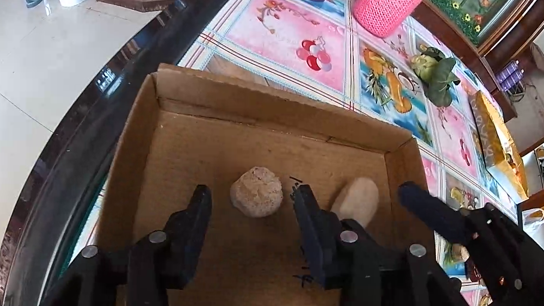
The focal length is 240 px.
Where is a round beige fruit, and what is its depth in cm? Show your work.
Position in the image: (257, 191)
Edges: (239, 211), (277, 176)
Apparent span = √((277 − 239)² + (211 − 176)²) = 52 px
Physical span ≈ 2.8 cm
Depth = focal length × physical span / apparent span = 240 × 2.8 / 52 = 12.9 cm
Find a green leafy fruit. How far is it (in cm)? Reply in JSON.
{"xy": [437, 74], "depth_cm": 26.2}
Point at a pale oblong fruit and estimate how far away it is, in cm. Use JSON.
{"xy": [357, 201], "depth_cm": 13.5}
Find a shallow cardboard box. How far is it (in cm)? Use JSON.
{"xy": [274, 116], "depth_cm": 15.8}
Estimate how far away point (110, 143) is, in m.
0.133
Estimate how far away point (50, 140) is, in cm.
12.4
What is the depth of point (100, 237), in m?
0.079
